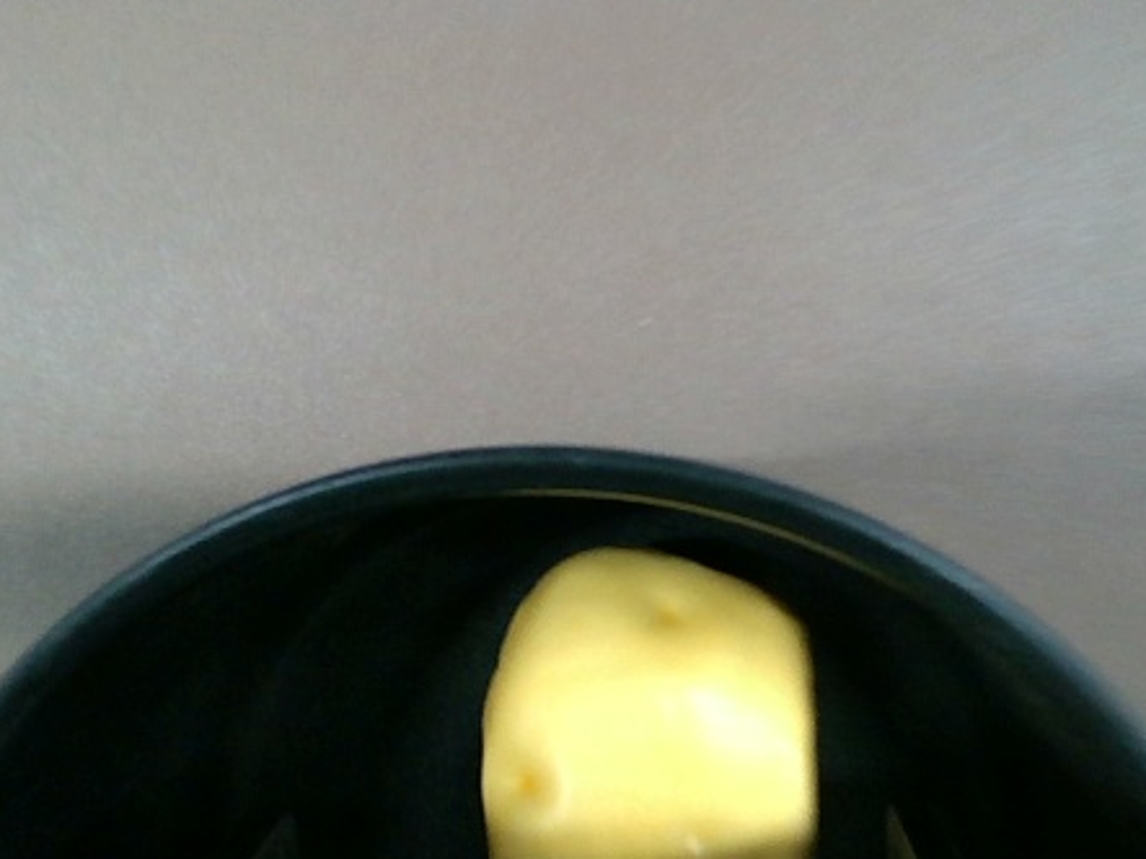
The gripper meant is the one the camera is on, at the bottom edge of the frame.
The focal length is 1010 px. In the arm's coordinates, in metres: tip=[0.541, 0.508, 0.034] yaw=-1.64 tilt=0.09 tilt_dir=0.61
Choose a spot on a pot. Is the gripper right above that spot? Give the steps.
Pot: pixel (166, 617)
Where the gripper would land: (594, 826)
Gap right in the picture ≈ -0.069 m
Gap up in the picture ≈ 0.036 m
Picture right, in the arm's axes = (cos(yaw), sin(yaw)) = (cos(-1.64), sin(-1.64)) = (-0.069, -0.998)
Picture up, in the arm's axes = (-sin(yaw), cos(yaw)) = (0.998, -0.069)
Move = gap right × picture right + gap up × picture up = -0.069 × (-0.069, -0.998) + 0.036 × (0.998, -0.069) = (0.041, 0.066) m
Goal = tip + move = (0.541, 0.508) + (0.041, 0.066) = (0.582, 0.574) m
Length of the move = √(0.041² + 0.066²) = 0.078 m
Lined up (within 0.02 m)? 0.078 ≥ 0.02, so no
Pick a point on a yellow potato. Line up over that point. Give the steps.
Yellow potato: pixel (650, 808)
Where the gripper would land: (594, 826)
Gap right in the picture ≈ 0.010 m
Gap up in the picture ≈ 0.011 m
Picture right, in the arm's axes = (cos(yaw), sin(yaw)) = (cos(-1.64), sin(-1.64)) = (-0.069, -0.998)
Picture up, in the arm's axes = (-sin(yaw), cos(yaw)) = (0.998, -0.069)
Move = gap right × picture right + gap up × picture up = 0.010 × (-0.069, -0.998) + 0.011 × (0.998, -0.069) = (0.010, -0.011) m
Goal = tip + move = (0.541, 0.508) + (0.010, -0.011) = (0.551, 0.497) m
Length of the move = √(0.010² + (-0.011)²) = 0.015 m
Lined up already (within 0.02 m)? 0.015 < 0.02, so yes
